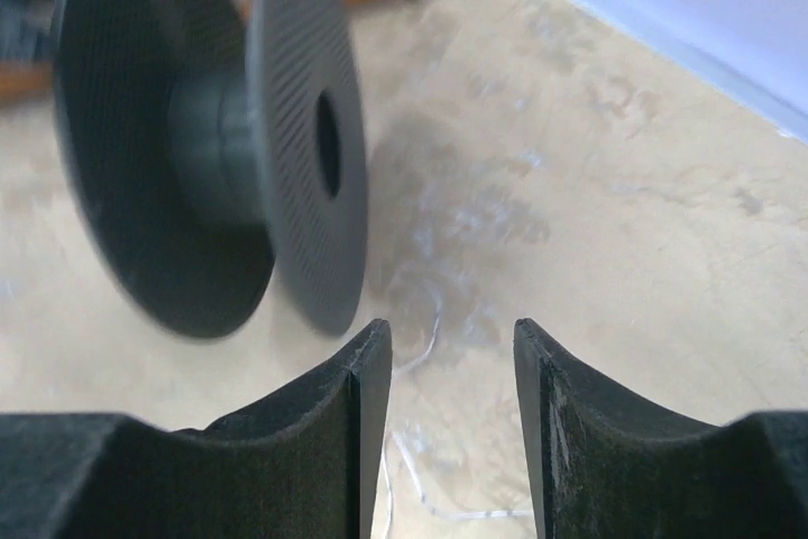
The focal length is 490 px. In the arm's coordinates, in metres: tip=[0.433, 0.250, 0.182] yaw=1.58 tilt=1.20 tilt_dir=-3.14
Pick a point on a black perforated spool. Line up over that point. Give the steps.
Black perforated spool: pixel (214, 146)
Going straight down, the gripper lands at: (453, 382)
Error right in the picture ≈ -0.101 m
Error up in the picture ≈ 0.085 m
Picture right, in the arm's axes = (cos(yaw), sin(yaw)) = (cos(1.58), sin(1.58)) = (-0.009, 1.000)
Picture up, in the arm's axes = (-sin(yaw), cos(yaw)) = (-1.000, -0.009)
Move = error right × picture right + error up × picture up = -0.101 × (-0.009, 1.000) + 0.085 × (-1.000, -0.009) = (-0.084, -0.102) m
Goal = tip + move = (0.433, 0.250) + (-0.084, -0.102) = (0.349, 0.148) m
Length of the move = √((-0.084)² + (-0.102)²) = 0.132 m
Lined up before moving (within 0.02 m)? 0.132 ≥ 0.02, so no
